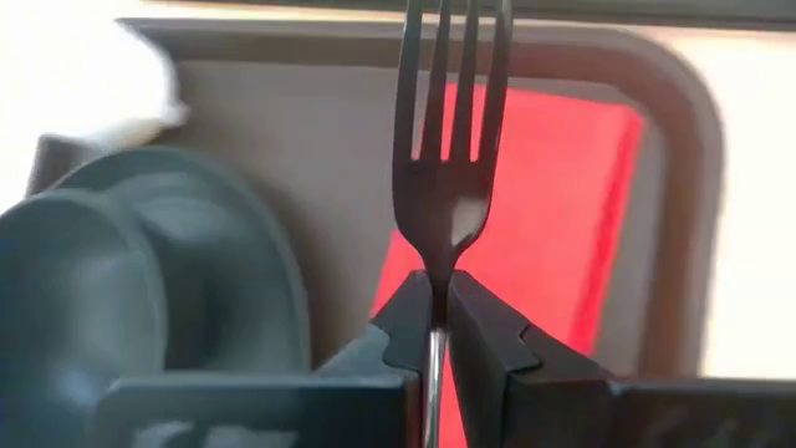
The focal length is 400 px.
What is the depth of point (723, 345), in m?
0.204
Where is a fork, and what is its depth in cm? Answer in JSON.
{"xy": [440, 187], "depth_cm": 9.8}
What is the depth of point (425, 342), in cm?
7.0
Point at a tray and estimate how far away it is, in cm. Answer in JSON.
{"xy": [289, 82], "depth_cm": 28.4}
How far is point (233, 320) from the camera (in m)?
0.263
